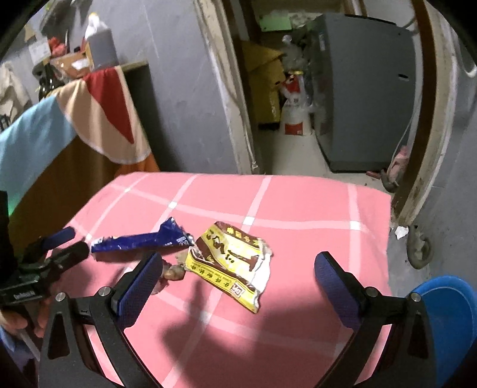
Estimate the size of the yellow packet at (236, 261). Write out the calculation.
Real span ~ 6.7 cm
Edges: (198, 237), (267, 282)
Span in the image = sqrt((267 - 198)**2 + (282 - 237)**2) = 82 px
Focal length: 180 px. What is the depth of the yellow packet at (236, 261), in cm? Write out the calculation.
Distance from the camera = focal length * real span / span in the image = 180 * 6.7 / 82 = 14.7 cm
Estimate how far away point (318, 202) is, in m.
0.176
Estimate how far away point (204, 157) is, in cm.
62.3
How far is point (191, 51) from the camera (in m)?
0.369
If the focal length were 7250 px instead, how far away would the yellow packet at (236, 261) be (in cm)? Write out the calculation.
Distance from the camera = focal length * real span / span in the image = 7250 * 6.7 / 82 = 592.4 cm
